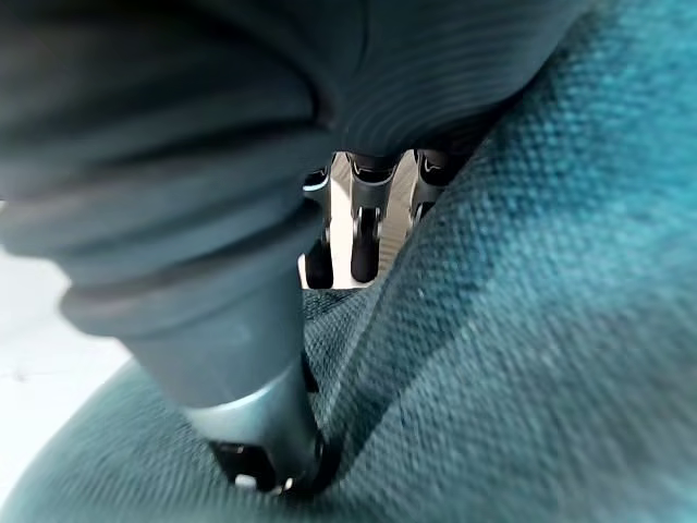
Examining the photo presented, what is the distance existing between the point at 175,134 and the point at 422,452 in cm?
7.2

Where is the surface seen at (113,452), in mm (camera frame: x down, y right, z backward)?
(50, -64, -93)

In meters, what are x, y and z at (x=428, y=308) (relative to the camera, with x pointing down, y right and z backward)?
(0.008, 0.020, -0.076)

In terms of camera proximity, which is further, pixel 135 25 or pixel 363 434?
pixel 363 434

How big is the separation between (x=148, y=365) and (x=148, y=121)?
4.2 cm

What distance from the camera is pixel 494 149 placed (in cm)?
7.1

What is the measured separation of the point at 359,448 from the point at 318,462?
1.2 centimetres

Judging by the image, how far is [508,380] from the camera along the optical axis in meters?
0.061

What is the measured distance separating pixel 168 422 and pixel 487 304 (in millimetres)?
91

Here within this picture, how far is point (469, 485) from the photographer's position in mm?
60

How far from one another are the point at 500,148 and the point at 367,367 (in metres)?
0.058

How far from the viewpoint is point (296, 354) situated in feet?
0.236

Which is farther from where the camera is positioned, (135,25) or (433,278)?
(433,278)

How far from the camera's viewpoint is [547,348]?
0.191 feet

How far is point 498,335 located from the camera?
6.5 cm

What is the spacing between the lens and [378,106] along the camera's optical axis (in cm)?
6.4

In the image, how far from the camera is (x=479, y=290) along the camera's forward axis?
0.070 metres

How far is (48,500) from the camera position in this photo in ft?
0.293

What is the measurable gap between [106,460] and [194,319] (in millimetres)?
71

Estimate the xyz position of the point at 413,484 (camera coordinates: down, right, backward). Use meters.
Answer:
(0.042, 0.015, -0.067)
